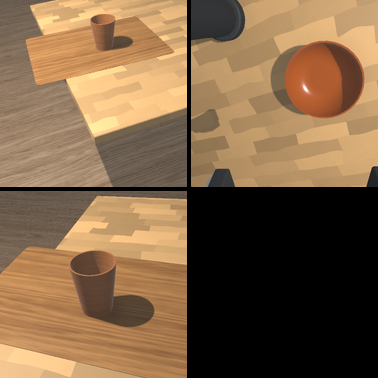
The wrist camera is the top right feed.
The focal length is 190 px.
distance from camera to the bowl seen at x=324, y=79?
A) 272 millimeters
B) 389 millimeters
B

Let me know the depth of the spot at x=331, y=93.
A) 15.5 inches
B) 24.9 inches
A

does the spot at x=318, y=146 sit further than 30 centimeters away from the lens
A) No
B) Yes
B

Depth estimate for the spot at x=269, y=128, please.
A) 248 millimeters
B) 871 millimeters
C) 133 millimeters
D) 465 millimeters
D

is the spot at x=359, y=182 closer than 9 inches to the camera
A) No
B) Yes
A

